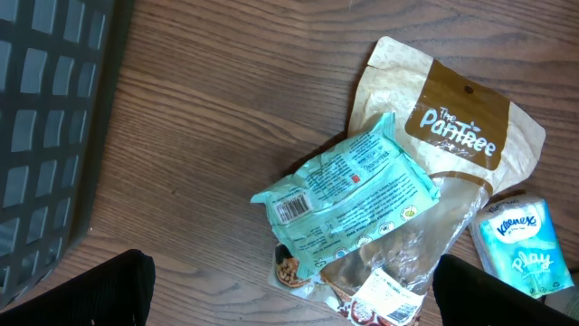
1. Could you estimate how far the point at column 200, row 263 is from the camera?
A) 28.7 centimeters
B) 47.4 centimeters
A)
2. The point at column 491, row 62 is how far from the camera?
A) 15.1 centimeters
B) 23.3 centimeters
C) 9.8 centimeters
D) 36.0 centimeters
B)
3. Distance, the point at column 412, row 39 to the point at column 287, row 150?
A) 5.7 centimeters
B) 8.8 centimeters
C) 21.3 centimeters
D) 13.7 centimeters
D)
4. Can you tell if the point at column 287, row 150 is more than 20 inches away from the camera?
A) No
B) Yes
A)
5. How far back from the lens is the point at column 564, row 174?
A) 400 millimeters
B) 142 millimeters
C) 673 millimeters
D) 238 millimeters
D)
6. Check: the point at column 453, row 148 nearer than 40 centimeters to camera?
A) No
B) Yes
B)
